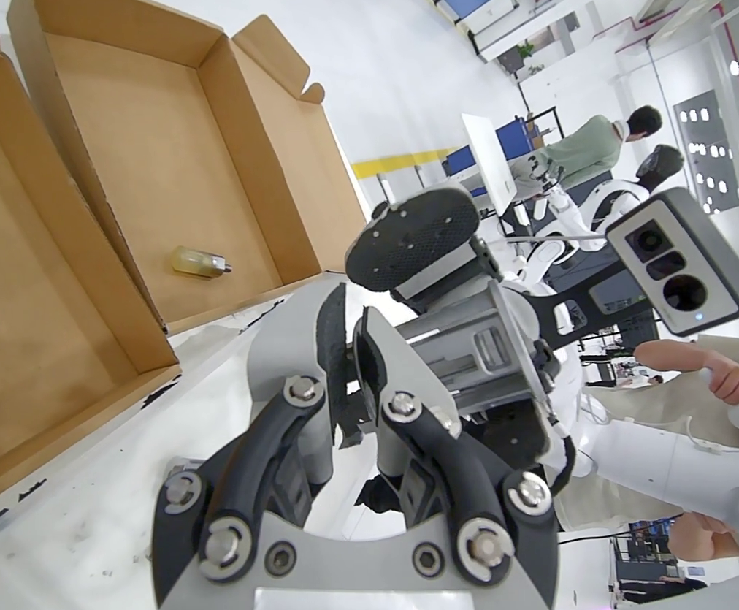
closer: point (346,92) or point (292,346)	Point (292,346)
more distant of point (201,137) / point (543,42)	Point (543,42)
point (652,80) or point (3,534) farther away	Point (652,80)
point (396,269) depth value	6.6 inches
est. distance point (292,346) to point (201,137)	16.5 inches
